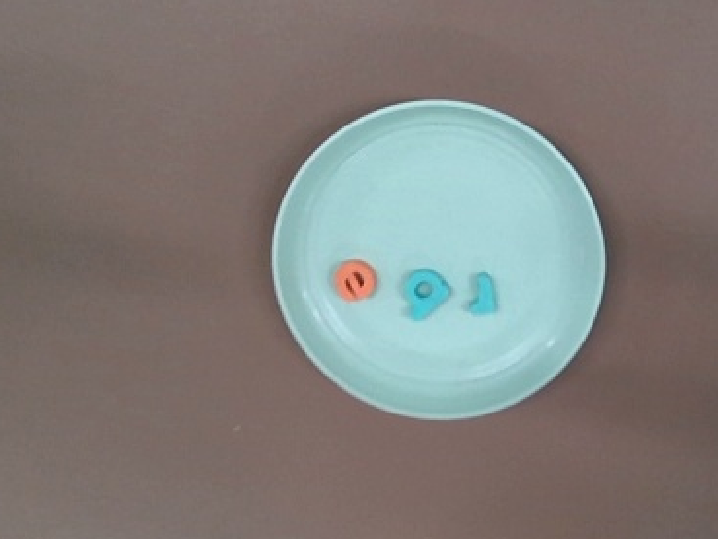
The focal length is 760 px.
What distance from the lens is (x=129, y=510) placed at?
0.572 metres

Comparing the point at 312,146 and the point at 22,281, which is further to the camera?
the point at 22,281

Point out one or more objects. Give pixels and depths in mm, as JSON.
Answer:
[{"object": "green plate", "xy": [442, 179], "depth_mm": 454}]

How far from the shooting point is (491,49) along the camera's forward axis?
431mm

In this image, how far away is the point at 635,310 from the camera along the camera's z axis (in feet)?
1.508

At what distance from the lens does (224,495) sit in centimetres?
55.5

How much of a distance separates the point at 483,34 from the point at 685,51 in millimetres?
115

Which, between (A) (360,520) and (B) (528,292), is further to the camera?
(A) (360,520)

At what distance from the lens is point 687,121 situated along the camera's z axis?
421 millimetres

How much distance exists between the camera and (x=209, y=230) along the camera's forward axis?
49.6cm

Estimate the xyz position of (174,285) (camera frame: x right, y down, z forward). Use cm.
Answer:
(-11.8, 1.1, 51.1)

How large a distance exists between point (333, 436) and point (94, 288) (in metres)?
0.186

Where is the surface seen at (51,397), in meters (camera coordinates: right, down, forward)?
(-0.212, 0.090, 0.554)

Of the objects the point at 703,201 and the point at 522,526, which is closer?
the point at 703,201

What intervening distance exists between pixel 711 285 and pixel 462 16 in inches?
8.75

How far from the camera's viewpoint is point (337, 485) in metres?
0.536

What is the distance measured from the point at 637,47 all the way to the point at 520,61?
67mm

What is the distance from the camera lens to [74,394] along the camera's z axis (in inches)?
21.65
